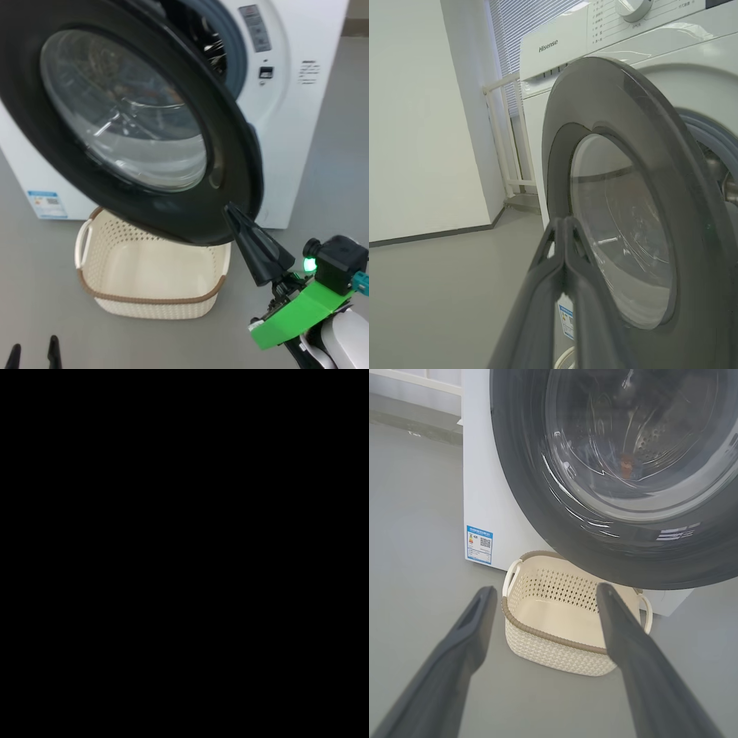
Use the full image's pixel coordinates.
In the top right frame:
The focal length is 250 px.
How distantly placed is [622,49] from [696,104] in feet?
0.449

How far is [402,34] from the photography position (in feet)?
4.376

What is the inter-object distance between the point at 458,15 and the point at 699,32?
1587mm

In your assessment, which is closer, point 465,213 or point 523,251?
point 523,251

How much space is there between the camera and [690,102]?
330mm

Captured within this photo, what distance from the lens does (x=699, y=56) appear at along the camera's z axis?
0.974 ft

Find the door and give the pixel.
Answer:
[638,113]

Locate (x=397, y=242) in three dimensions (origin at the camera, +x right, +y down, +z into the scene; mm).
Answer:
(-1016, 384, 1621)

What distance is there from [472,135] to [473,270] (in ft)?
2.531

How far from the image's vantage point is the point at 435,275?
1.150m

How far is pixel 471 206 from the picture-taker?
156.5cm

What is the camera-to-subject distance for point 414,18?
4.324ft

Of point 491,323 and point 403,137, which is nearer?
point 491,323

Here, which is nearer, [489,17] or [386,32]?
[386,32]

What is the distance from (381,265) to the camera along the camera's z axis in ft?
4.409

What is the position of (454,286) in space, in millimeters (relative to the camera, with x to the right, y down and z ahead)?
(-412, 427, 1040)

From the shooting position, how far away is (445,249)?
142.6cm

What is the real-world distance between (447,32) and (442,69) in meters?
0.201
